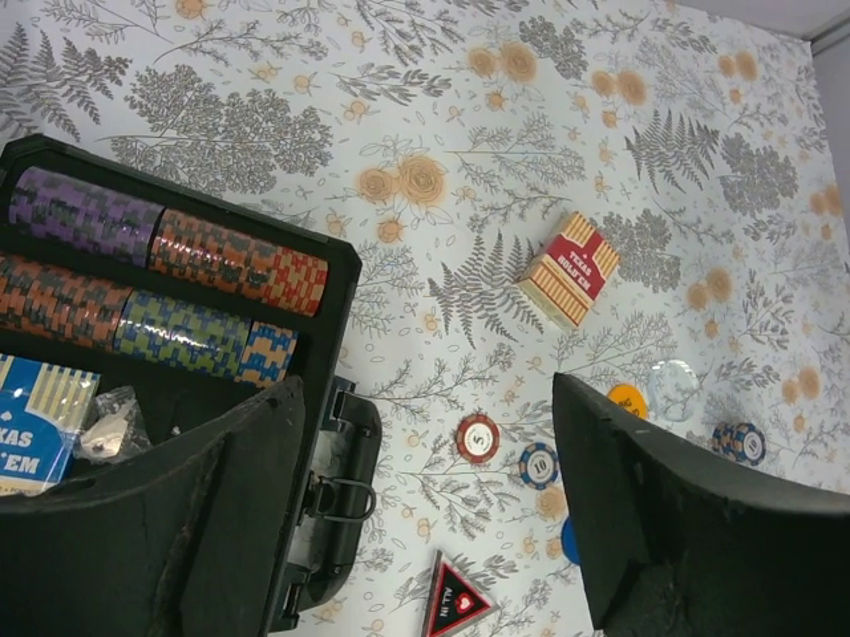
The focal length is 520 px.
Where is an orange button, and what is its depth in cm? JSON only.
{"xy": [632, 397], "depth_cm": 50.4}
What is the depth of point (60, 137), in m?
0.338
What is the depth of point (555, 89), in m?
0.519
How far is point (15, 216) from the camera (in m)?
0.271
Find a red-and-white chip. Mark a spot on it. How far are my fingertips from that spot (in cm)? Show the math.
Where the fingertips would meet: at (425, 388), depth ≈ 14.9 cm
Red-and-white chip: at (476, 438), depth ≈ 42.9 cm
Forward = object depth - fingertip depth = 42.9 - 14.9 = 28.0 cm
Right of the fingertips ≈ 3.8 cm
Down from the fingertips ≈ 7.8 cm
Straight-line distance = √(forward² + right² + down²) = √(28.0² + 3.8² + 7.8²) = 29.3 cm
